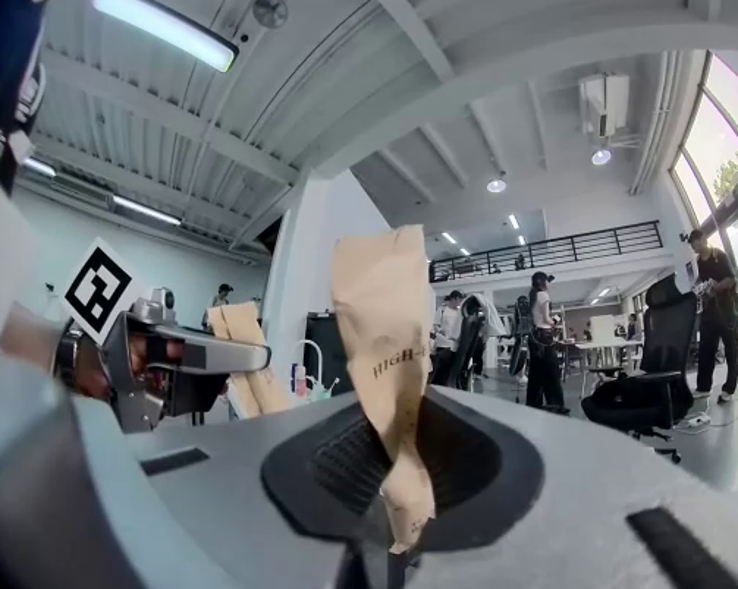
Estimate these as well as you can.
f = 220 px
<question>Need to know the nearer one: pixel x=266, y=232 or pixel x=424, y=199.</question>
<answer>Pixel x=266, y=232</answer>
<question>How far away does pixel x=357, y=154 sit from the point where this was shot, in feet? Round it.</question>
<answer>5 feet</answer>
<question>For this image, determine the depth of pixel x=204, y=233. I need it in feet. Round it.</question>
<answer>13 feet</answer>
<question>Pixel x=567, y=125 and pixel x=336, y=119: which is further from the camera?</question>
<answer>Pixel x=567, y=125</answer>
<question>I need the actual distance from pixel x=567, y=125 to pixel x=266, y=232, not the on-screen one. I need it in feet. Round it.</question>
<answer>23 feet</answer>
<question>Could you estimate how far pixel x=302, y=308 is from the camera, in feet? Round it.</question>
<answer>6 feet</answer>
